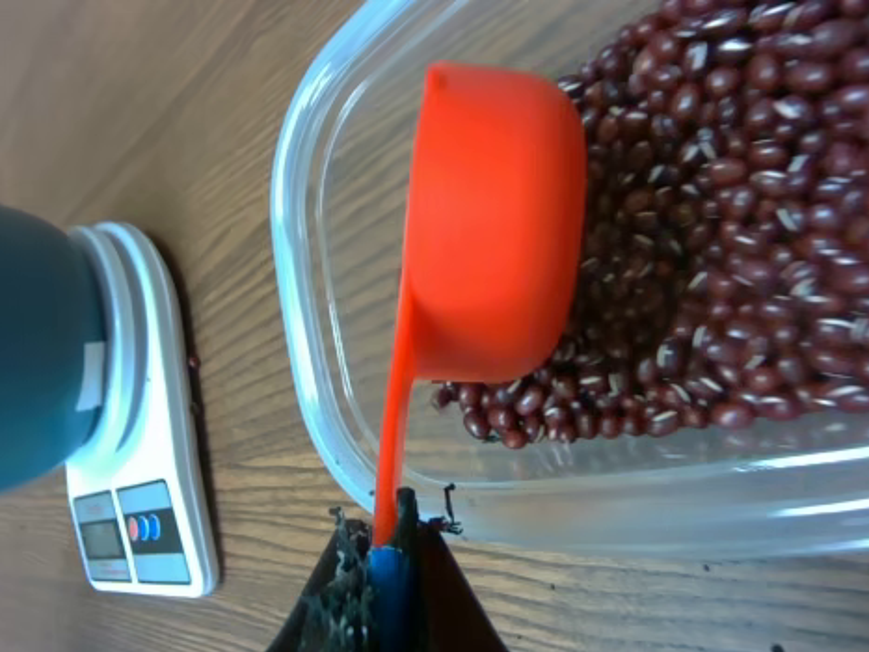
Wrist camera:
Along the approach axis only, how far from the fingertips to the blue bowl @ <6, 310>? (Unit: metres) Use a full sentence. Along where the gripper points, the separation between its tips and the blue bowl @ <6, 310> is 0.173 m.
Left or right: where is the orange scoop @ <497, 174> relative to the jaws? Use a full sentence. Measured against the claw, the orange scoop @ <497, 174> lies right.
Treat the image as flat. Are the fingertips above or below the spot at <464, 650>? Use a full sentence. The fingertips appear above the spot at <464, 650> in the image.
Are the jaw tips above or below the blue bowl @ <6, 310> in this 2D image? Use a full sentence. The jaw tips appear below the blue bowl @ <6, 310> in the 2D image.
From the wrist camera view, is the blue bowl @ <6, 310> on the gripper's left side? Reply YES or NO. YES.
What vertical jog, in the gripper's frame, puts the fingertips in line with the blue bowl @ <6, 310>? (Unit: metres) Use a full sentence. For the arm to point straight at the blue bowl @ <6, 310>, its up/down shift in the gripper's own frame is 0.030 m down.
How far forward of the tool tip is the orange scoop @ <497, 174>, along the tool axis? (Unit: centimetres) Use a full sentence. Along where the gripper points, the separation between its tips and the orange scoop @ <497, 174> is 3.7 cm.
